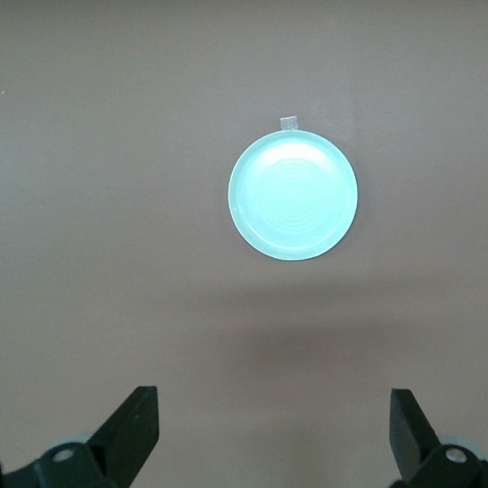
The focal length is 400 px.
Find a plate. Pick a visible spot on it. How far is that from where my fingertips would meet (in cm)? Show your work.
Where the fingertips would meet: pixel (275, 397), depth ≈ 16.4 cm
Plate: pixel (293, 188), depth ≈ 56.9 cm
Ahead = object depth - fingertip depth = 56.9 - 16.4 = 40.5 cm
Right of the fingertips ≈ 0.1 cm
Down from the fingertips ≈ -14.8 cm
Total distance = √(ahead² + right² + down²) = √(40.5² + 0.1² + (-14.8)²) = 43.1 cm
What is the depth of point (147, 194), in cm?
58.2
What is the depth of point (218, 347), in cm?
60.8
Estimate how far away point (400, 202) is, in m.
0.572
